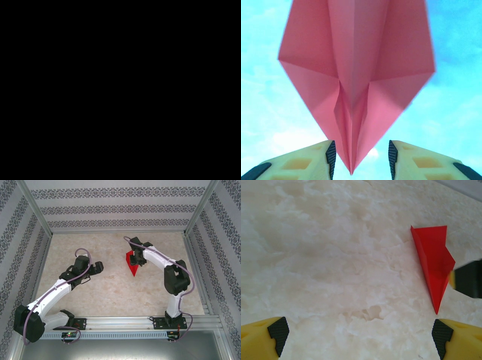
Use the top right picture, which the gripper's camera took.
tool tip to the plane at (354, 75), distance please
About 51mm
